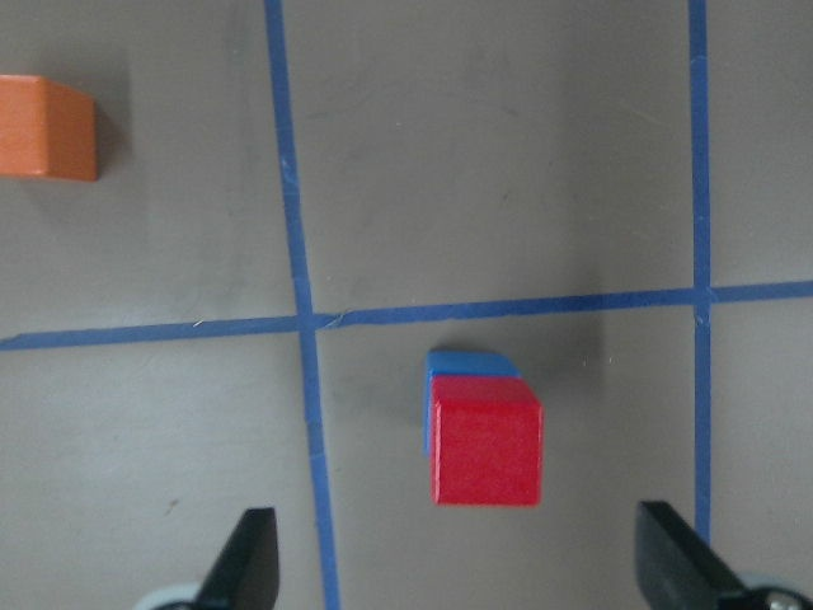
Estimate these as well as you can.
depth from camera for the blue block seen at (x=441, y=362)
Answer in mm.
about 327 mm
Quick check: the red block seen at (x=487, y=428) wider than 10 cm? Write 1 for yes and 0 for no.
0
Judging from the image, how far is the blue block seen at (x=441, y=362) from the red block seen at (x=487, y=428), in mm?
about 71 mm
